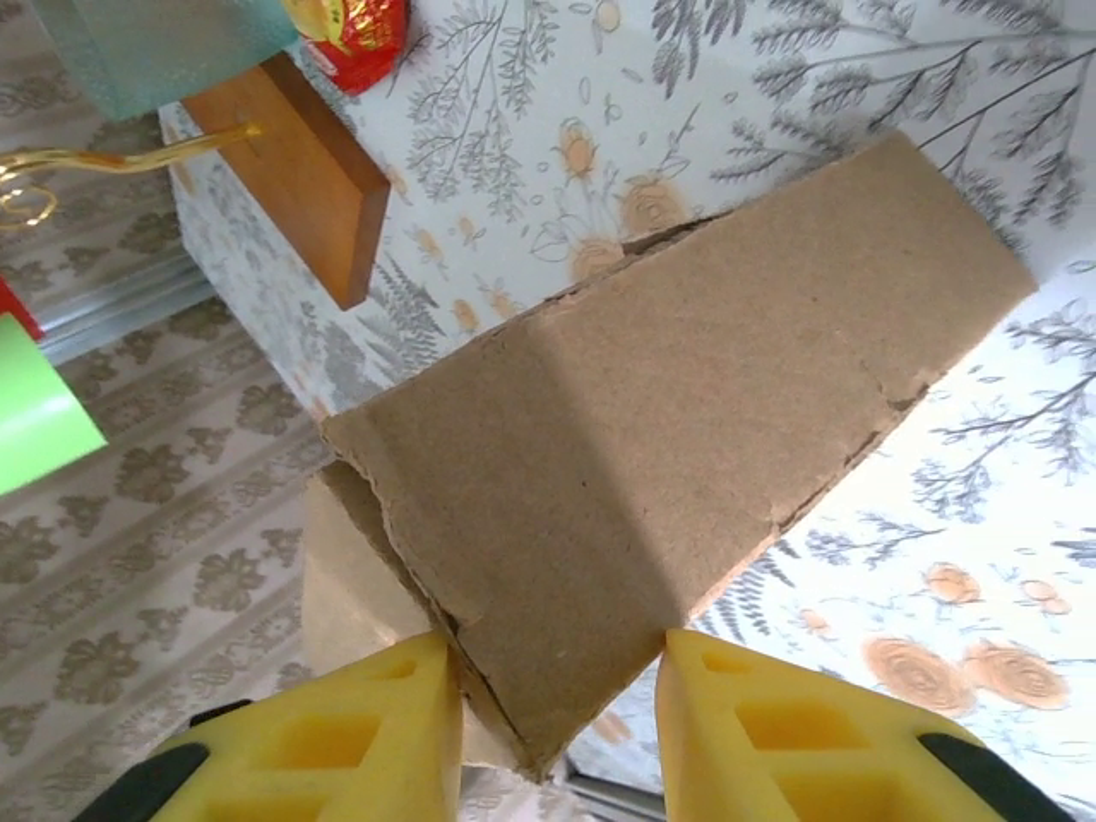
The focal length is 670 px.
need width of the cardboard at (x=579, y=475)
Use mm.
Answer: 51 millimeters
Which is closer to the camera if you compare the cardboard at (x=579, y=475) and the red snack packet at (x=355, y=38)?
Answer: the cardboard
